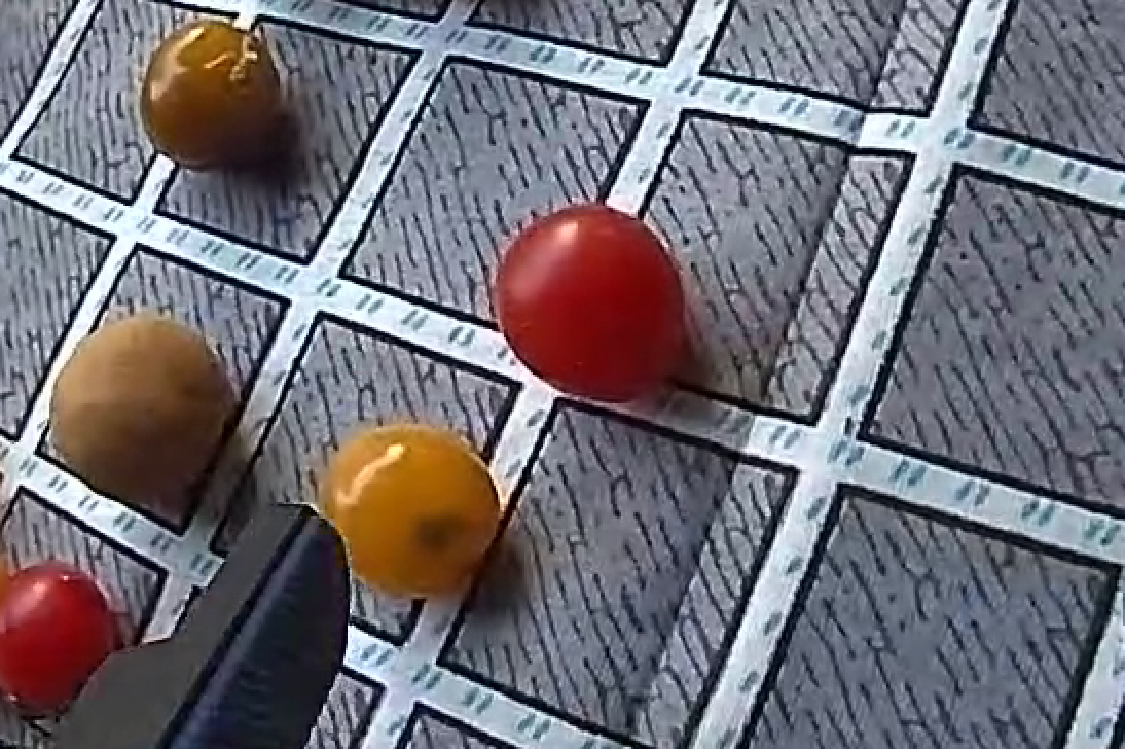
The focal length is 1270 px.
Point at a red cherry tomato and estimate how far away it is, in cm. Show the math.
Location: (585, 299)
Endpoints: (588, 204), (588, 396)
Size in the image = 396 - 204 = 192 px
Actual size ≈ 2.2 cm
Depth = focal length * actual size / size in the image = 1270 * 2.2 / 192 = 14.6 cm
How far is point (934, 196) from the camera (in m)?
0.157
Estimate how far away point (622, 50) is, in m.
0.180
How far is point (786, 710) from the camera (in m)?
0.134
